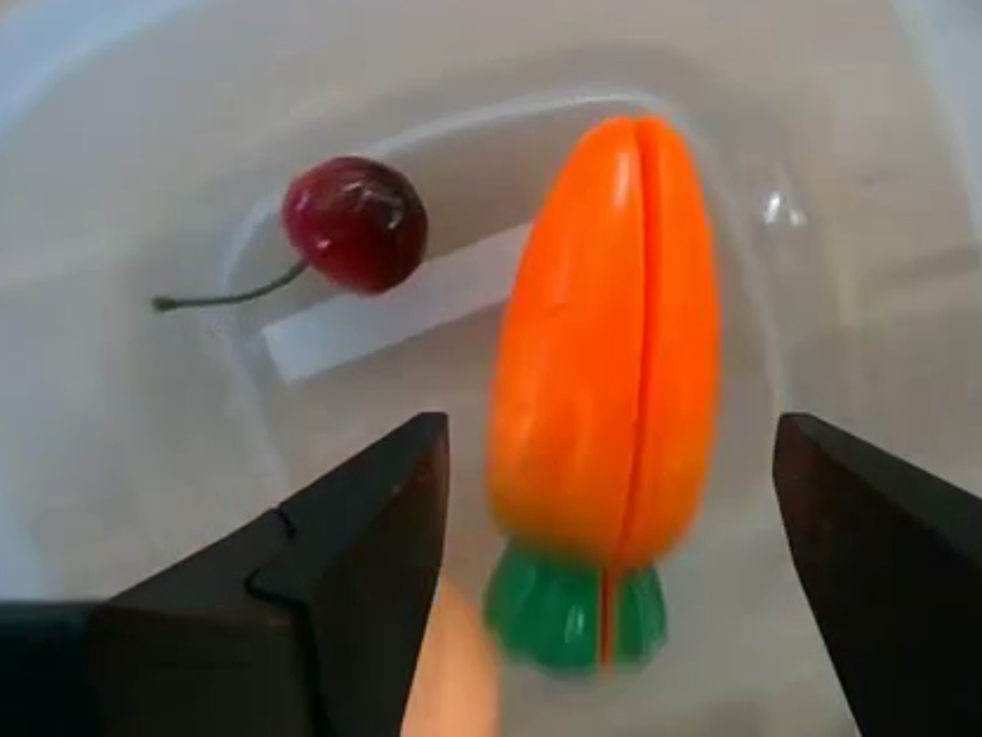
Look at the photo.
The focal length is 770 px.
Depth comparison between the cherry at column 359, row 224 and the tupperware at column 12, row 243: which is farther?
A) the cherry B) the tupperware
B) the tupperware
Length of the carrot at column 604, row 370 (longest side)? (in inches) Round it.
3 inches
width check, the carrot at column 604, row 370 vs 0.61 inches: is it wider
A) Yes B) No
A) Yes
